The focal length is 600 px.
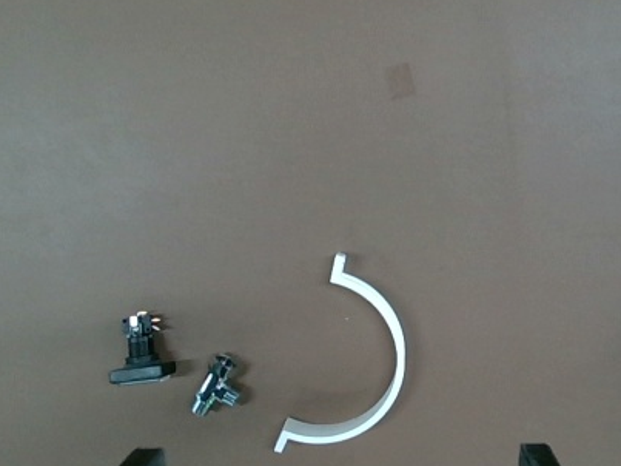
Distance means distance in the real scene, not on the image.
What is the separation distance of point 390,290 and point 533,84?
22.8 cm

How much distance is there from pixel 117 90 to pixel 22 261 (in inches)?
7.43

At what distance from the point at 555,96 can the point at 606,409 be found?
0.295 meters

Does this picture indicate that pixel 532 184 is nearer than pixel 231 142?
Yes

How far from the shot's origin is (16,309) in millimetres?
611

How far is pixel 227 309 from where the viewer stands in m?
0.578

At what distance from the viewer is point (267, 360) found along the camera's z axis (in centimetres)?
57.7

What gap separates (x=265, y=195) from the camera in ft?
1.844

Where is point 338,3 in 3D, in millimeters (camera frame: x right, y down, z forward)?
(25, -205, 536)

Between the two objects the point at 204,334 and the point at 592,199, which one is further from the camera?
the point at 204,334

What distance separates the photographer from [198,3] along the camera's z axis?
0.556 meters

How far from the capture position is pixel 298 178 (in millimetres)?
556

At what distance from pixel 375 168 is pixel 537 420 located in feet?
0.923

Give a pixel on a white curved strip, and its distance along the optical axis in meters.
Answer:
(399, 352), 0.545 meters

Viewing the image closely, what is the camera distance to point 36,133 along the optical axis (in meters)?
0.591

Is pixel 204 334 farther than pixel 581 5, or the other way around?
pixel 204 334

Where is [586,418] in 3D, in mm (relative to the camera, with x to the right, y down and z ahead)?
(259, 175, 534)

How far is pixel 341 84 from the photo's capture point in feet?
1.778
